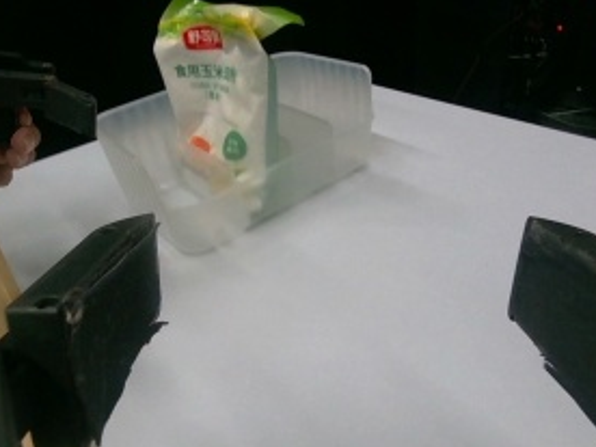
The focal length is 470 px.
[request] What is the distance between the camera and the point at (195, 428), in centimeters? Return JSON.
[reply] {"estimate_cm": 25.3}
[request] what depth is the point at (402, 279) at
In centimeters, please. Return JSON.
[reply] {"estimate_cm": 33.3}
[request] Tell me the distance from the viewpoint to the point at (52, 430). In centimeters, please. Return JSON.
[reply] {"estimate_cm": 6.6}
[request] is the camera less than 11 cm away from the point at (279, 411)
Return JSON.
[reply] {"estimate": false}
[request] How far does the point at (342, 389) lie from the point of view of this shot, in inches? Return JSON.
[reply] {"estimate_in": 10.4}
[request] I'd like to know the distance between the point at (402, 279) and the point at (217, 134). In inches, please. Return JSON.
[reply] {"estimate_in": 7.6}
